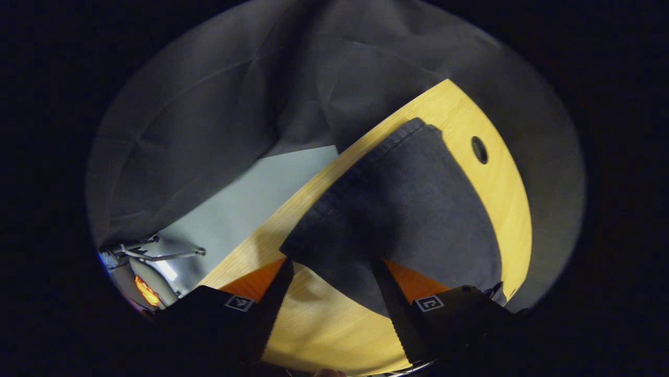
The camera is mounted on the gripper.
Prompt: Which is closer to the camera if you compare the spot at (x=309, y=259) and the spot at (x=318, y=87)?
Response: the spot at (x=309, y=259)

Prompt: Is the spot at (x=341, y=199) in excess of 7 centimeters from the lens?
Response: yes

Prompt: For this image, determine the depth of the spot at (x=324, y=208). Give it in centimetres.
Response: 15.7 centimeters

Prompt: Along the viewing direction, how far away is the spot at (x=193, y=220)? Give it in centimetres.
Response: 71.0 centimeters

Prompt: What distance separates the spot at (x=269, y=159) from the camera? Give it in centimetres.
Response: 83.4 centimeters

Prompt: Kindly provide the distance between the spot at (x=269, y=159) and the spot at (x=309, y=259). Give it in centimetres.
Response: 80.0 centimeters

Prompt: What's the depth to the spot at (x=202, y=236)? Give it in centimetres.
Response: 71.7 centimeters

